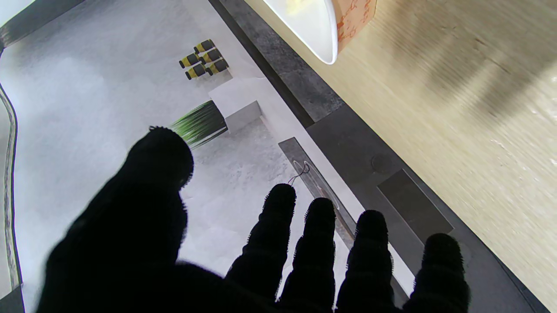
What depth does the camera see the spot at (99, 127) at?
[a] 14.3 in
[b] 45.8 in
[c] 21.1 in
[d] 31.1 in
c
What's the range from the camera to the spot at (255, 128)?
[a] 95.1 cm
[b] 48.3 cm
b
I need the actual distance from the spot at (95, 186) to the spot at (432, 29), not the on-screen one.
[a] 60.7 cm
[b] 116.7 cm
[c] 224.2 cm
a
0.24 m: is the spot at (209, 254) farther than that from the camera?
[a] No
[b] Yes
b
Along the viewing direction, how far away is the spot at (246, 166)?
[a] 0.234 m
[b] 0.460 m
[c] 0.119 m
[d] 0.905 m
b
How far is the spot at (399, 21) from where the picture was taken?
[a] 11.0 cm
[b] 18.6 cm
b
